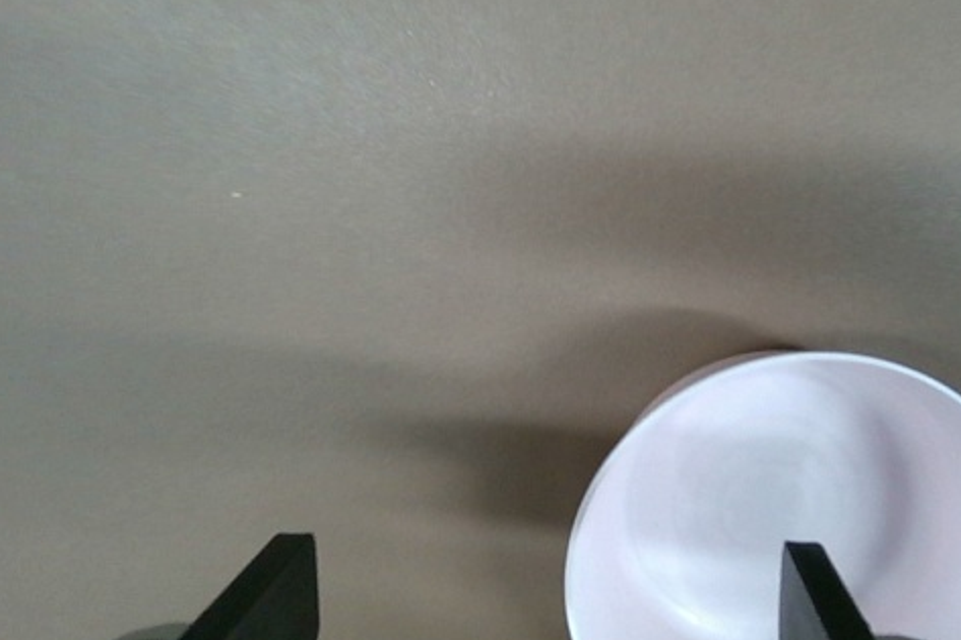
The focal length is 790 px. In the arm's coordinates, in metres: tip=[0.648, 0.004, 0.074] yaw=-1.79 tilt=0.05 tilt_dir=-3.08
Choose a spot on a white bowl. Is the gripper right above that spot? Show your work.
White bowl: pixel (852, 454)
Going straight down, the gripper lands at: (561, 469)
Offset right in the image ≈ 0.082 m
Offset up in the image ≈ 0.006 m
Image right, in the arm's axes = (cos(yaw), sin(yaw)) = (cos(-1.79), sin(-1.79)) = (-0.217, -0.976)
Image up, in the arm's axes = (-sin(yaw), cos(yaw)) = (0.976, -0.217)
Move = offset right · image right + offset up · image up = 0.082 · (-0.217, -0.976) + 0.006 · (0.976, -0.217) = (-0.012, -0.081) m
Goal = tip + move = (0.648, 0.004) + (-0.012, -0.081) = (0.636, -0.077) m
Distance to move = √((-0.012)² + (-0.081)²) = 0.082 m
Lined up (within 0.02 m)? 0.082 ≥ 0.02, so no
